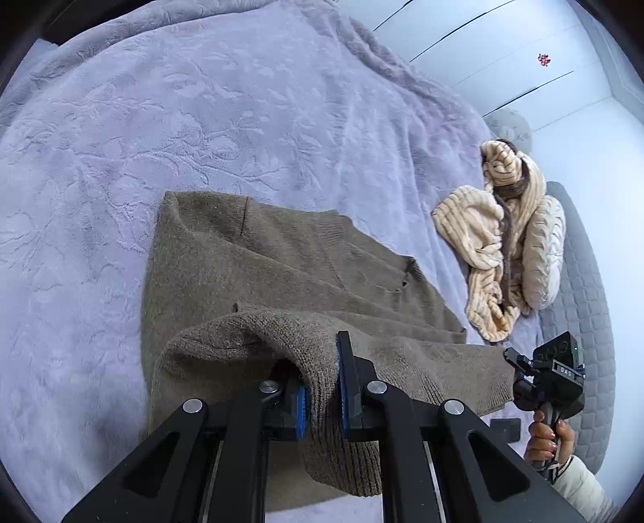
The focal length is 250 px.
Prompt: Need the closer of pixel (325, 247) and pixel (245, 243) to the camera.
Response: Pixel (245, 243), by the look of it.

Prompt: How much more distant than pixel (415, 226) is pixel (473, 164)?
Response: 11.6 cm behind.

Prompt: which one is more distant pixel (117, 295) or pixel (537, 284)
Response: My answer is pixel (537, 284).

Prompt: What's the camera depth reading for pixel (286, 416)?
Response: Its depth is about 6.8 cm.

Prompt: Let me check the distance from pixel (286, 416) to pixel (473, 164).
Response: Approximately 67.0 cm.

Prompt: Between pixel (325, 247) and pixel (537, 284), what's the distance?
Response: roughly 67.8 cm

Prompt: Measure the straight-line distance from pixel (245, 243) to pixel (117, 295).
Response: They're about 11.1 cm apart.

